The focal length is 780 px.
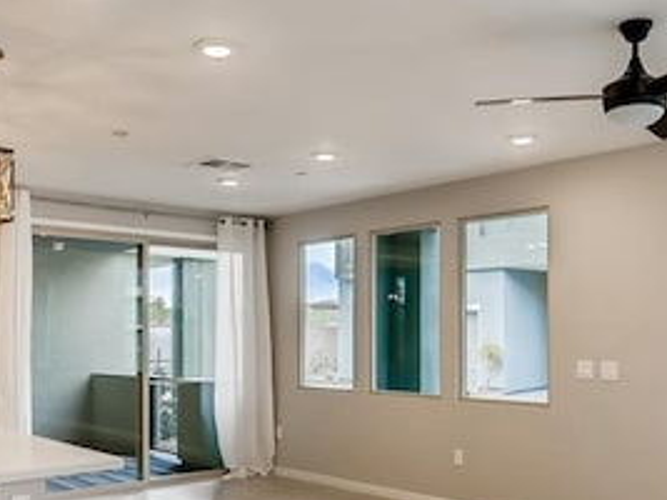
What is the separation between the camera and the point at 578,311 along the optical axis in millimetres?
5362

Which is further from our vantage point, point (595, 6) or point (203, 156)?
point (203, 156)

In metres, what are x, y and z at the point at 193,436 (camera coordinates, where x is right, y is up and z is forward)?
(-1.40, -1.89, 7.74)

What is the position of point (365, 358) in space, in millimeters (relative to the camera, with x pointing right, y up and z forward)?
(301, -995, 6943)

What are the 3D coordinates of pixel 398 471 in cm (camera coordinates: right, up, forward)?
(57, -192, 651)

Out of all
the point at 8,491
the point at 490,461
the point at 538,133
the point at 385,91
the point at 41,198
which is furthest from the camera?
the point at 41,198

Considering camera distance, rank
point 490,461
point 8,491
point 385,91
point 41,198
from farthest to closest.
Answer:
point 41,198
point 490,461
point 385,91
point 8,491

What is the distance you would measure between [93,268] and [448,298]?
3241mm

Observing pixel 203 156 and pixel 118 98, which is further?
pixel 203 156

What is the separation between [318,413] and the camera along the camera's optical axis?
7345 millimetres

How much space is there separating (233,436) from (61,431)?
1.61m

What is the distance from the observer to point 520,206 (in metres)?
5.80

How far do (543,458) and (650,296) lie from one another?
140 cm

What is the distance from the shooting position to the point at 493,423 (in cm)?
578

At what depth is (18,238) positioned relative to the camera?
652cm

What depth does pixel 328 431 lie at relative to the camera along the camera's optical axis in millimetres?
7211

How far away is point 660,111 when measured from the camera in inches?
128

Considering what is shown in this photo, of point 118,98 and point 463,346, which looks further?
point 463,346

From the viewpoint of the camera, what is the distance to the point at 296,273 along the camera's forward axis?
25.6ft

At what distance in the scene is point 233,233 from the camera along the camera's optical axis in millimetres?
7797

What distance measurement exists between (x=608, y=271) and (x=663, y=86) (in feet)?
7.54

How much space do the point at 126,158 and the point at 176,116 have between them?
47.0 inches

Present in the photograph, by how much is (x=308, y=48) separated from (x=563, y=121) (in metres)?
1.79
